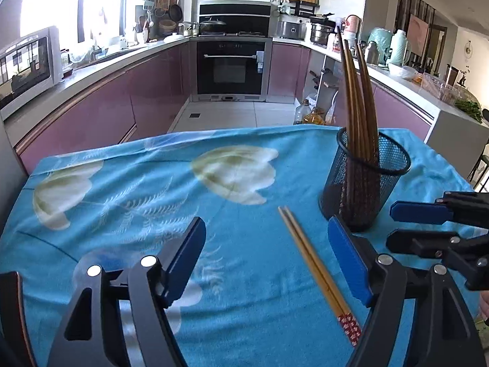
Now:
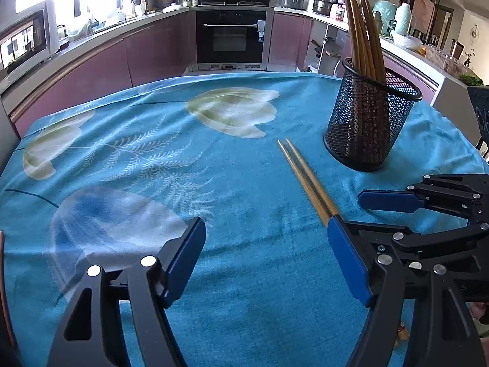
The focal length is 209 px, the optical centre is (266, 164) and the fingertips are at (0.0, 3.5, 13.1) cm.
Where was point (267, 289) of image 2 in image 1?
[268, 338]
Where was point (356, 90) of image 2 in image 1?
[350, 169]
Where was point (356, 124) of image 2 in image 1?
[348, 195]
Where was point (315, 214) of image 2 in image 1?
[309, 276]
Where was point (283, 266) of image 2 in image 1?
[281, 320]
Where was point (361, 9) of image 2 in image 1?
[357, 77]
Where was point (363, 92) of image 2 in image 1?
[354, 173]
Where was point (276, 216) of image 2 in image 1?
[276, 280]
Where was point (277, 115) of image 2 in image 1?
[276, 178]
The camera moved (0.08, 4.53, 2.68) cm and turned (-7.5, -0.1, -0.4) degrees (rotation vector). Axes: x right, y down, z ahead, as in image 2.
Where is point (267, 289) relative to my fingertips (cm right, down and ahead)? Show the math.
Match in image 1: (268, 338)
Lens distortion: too large to triangulate
Depth ~ 12.0 cm
Right of the camera ~ 0.1 cm
Down from the camera ~ 8.2 cm
From the fingertips = (right, down, depth) - fingertips = (0.1, 8.2, 12.0) - (0.0, 3.5, 13.1) = (0.1, 4.7, -1.1) cm
Would the fingertips close on that exact spot? no
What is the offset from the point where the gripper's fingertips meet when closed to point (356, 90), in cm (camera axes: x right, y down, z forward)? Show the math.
Match in image 1: (350, 169)
Lens distortion: too large to triangulate
Depth ~ 16.8 cm
Right of the camera ~ 8.3 cm
Down from the camera ~ -6.8 cm
From the fingertips = (right, down, depth) - fingertips = (8.3, -6.8, 16.8) - (0.0, 3.5, 13.1) = (8.3, -10.3, 3.7) cm
Would the fingertips close on that exact spot? no
